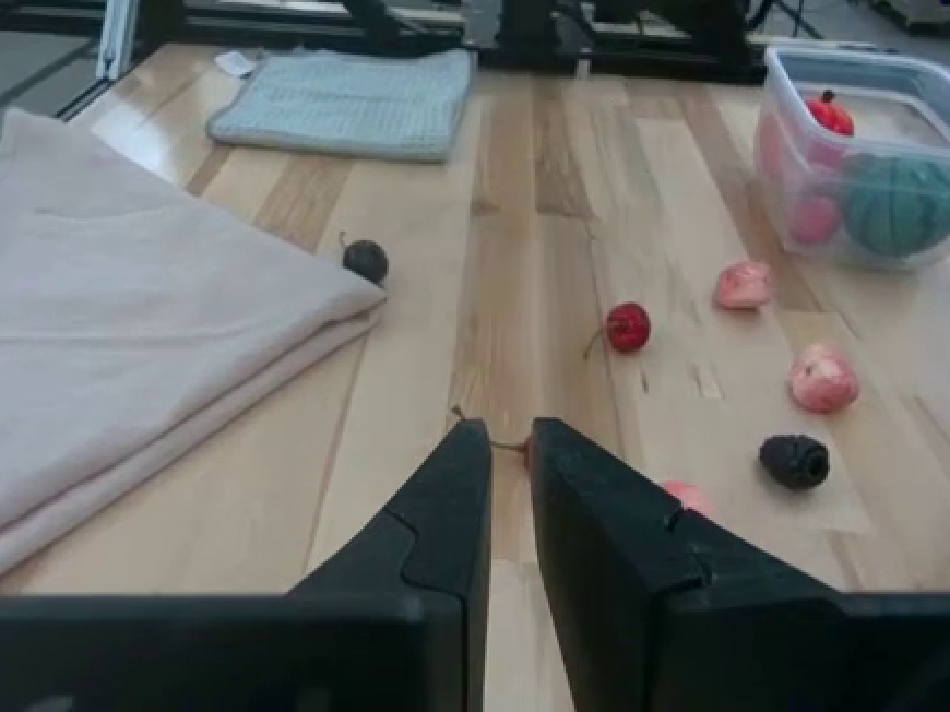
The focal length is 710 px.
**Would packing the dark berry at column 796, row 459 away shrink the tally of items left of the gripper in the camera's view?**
No

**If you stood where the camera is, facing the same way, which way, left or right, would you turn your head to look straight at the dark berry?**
Right

